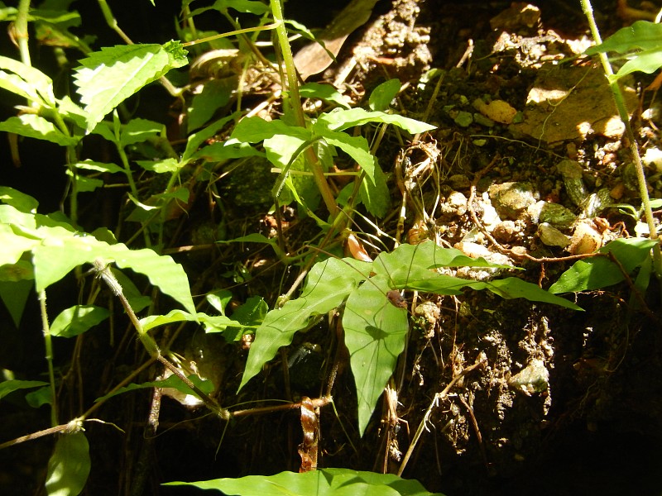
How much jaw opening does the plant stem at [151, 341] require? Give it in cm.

0.3 centimeters.

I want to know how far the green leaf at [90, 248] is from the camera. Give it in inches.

6.9 inches.

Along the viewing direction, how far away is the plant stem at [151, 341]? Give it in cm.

20.1 centimeters.

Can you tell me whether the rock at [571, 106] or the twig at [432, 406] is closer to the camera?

The twig.

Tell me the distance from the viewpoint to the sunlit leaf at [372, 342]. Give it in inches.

6.9 inches.

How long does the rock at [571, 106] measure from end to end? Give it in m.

0.045 meters.

